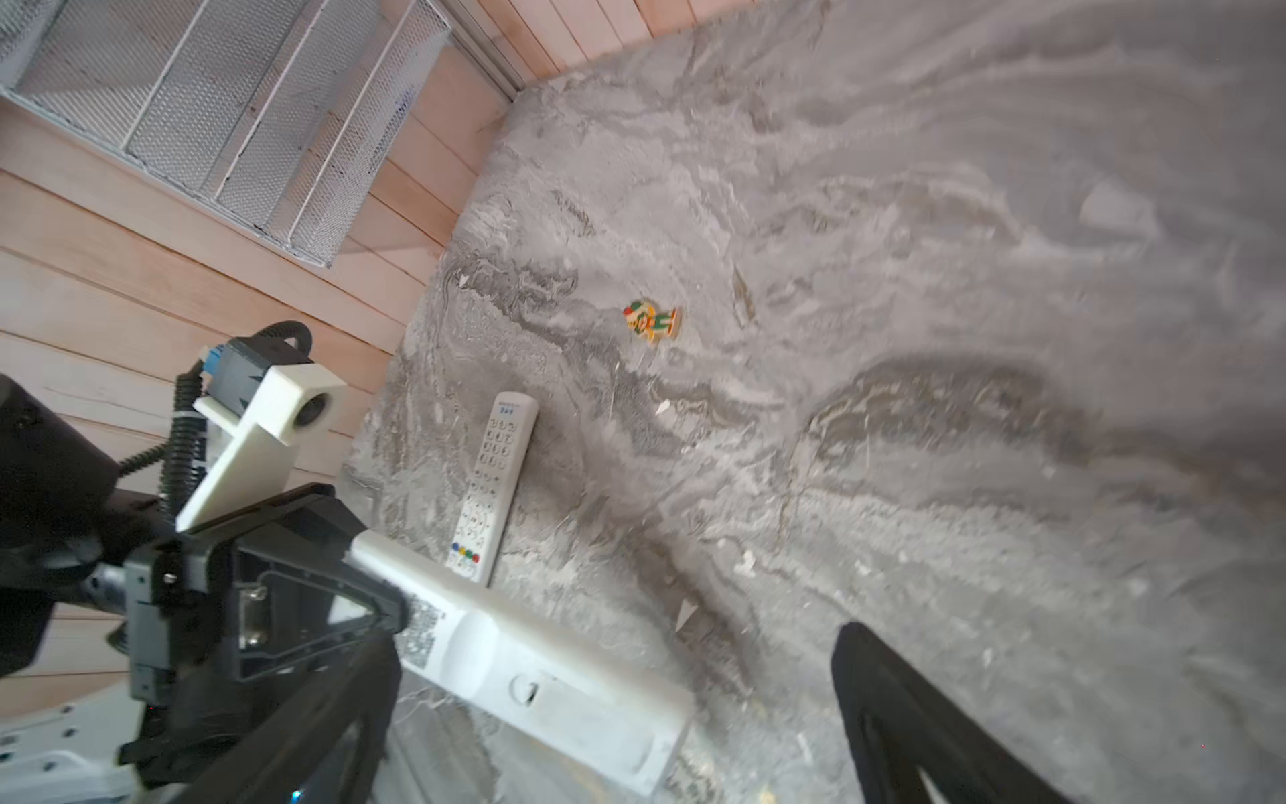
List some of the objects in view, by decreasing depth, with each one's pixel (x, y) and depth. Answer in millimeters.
white metal mesh rack: [279, 118]; 517 mm
small colorful figurine: [641, 316]; 369 mm

